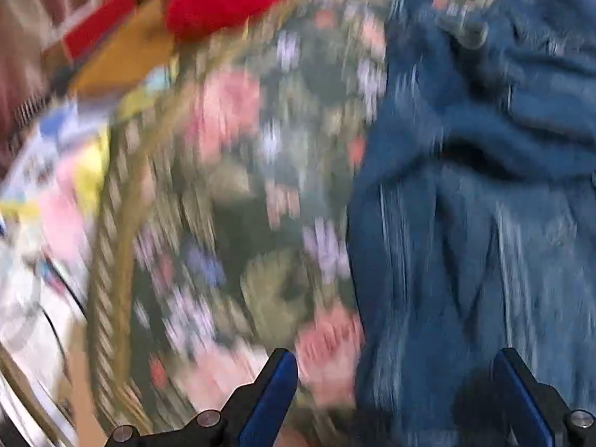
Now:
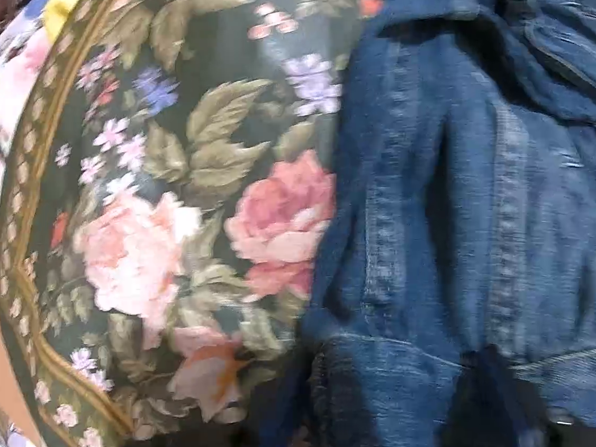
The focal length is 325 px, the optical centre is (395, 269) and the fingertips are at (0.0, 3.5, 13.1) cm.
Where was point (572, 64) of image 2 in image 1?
[556, 124]
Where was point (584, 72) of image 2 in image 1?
[569, 127]
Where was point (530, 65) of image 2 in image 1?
[515, 145]
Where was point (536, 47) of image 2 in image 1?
[519, 121]
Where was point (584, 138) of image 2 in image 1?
[579, 197]
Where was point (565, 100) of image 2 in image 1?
[557, 160]
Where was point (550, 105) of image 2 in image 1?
[542, 173]
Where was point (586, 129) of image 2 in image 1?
[581, 185]
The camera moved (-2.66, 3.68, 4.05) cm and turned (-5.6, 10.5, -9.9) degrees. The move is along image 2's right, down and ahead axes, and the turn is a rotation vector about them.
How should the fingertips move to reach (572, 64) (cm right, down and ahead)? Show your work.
In image 1: (556, 124)
Lens distortion: too large to triangulate
Estimated depth ≈ 18.6 cm
Right of the camera ≈ 13.7 cm
Down from the camera ≈ -15.9 cm
Offset = (right, down, depth) − fingertips = (13.7, -15.9, 18.6) − (0.0, 3.5, 13.1) = (13.7, -19.4, 5.5) cm
Between the fingers? no
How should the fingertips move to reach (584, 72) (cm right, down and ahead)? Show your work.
In image 1: (569, 127)
Lens distortion: too large to triangulate
Estimated depth ≈ 19.4 cm
Right of the camera ≈ 15.3 cm
Down from the camera ≈ -16.0 cm
Offset = (right, down, depth) − fingertips = (15.3, -16.0, 19.4) − (0.0, 3.5, 13.1) = (15.3, -19.5, 6.3) cm
Between the fingers? no
